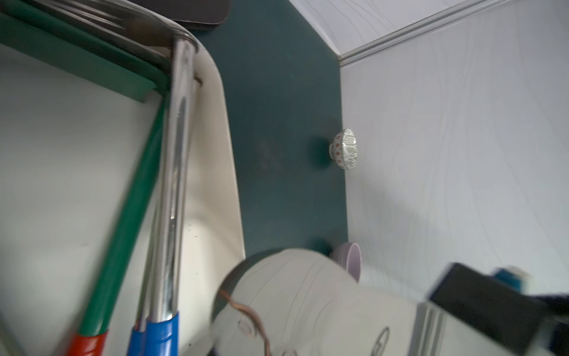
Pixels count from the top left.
Q1. How far apart, point to point, are point x=273, y=109 and point x=274, y=155 (centimeters)?
A1. 8.8 cm

Q2. How far apart, point to point, are point x=503, y=219 and point x=256, y=22 (centimeters)?
A2. 74.1 cm

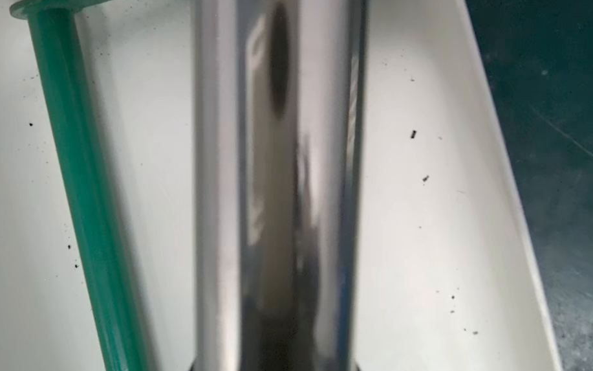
Q3. How far apart, point to point, are point x=534, y=147 and point x=147, y=227 (centimeters)?
A3. 19.2 cm

Q4. How far apart, point to point, are point x=15, y=31 and point x=363, y=345 (centimeters)?
A4. 23.8 cm

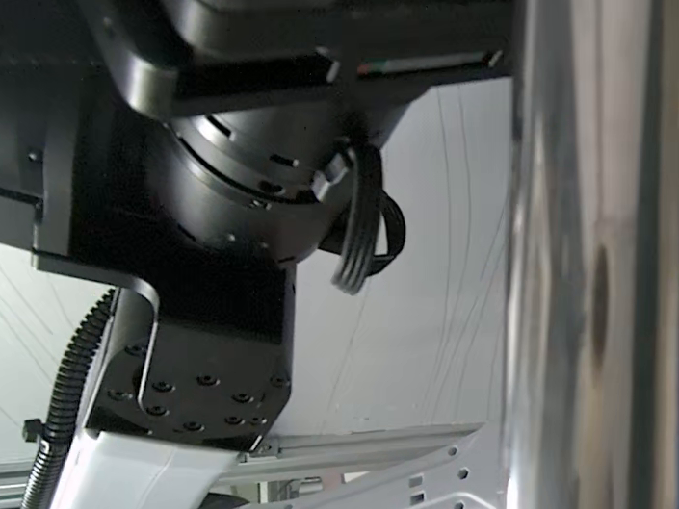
Q5. How far apart, point to point, are point x=168, y=194 and point x=51, y=142 (centimeters)?
A5. 2.7 cm

Q6. How far apart, point to point, are point x=200, y=354 and point x=410, y=387 (centimeters)?
A6. 49.4 cm

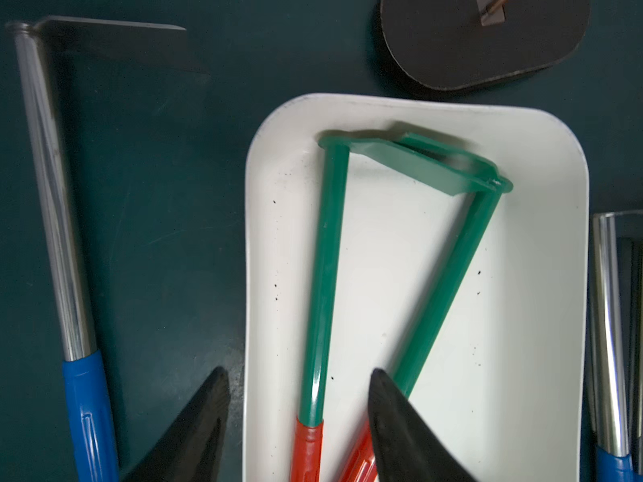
Q7. How far apart, point to point, are point x=431, y=347 and point x=278, y=249 (centimeters)?
A7. 16.1 cm

Q8. How far apart, point to point, are point x=575, y=172 and point x=112, y=125 (centimeters)?
A8. 37.0 cm

